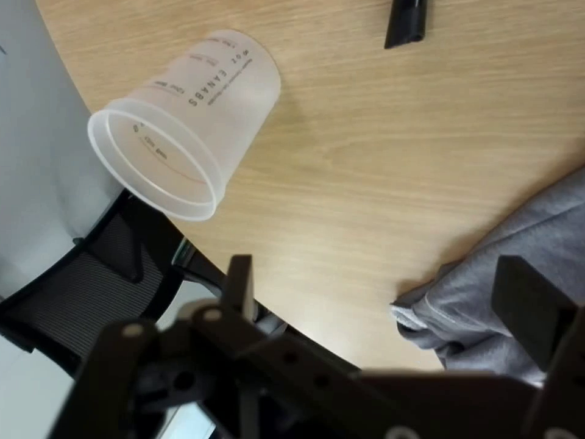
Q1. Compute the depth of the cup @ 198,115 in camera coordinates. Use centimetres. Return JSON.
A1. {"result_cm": 25.2}

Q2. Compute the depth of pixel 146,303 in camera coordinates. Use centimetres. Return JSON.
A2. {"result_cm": 108.9}

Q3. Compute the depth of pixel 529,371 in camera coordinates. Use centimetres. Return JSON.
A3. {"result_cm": 39.3}

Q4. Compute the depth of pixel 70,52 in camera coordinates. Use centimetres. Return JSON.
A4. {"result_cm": 40.9}

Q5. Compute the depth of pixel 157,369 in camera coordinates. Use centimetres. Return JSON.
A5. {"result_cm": 10.7}

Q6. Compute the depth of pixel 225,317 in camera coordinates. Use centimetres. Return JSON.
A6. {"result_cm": 11.4}

